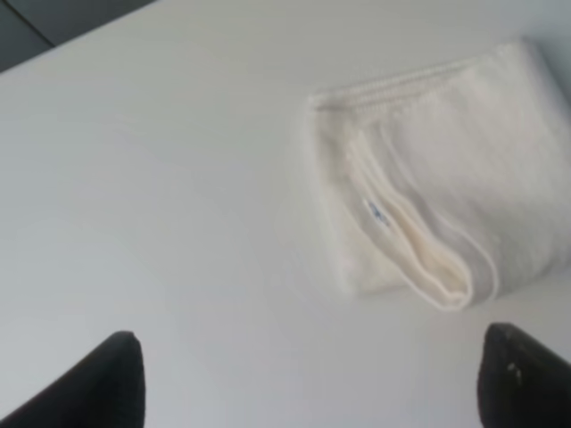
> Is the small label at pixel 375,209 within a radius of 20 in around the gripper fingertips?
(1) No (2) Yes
(2) Yes
